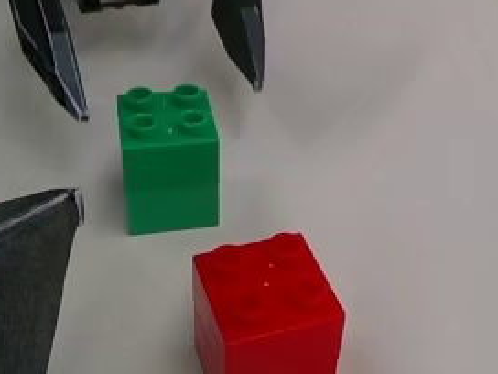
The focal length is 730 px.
Input: If a robot that mixes up left and right were told to grab the one on the left in this view, which of the green cube at (171, 142) or the red cube at (268, 314) would it grab?
Output: the red cube
Input: To move the view from the red cube at (268, 314) over to the green cube at (171, 142), should the frame pan right or left?
Output: left
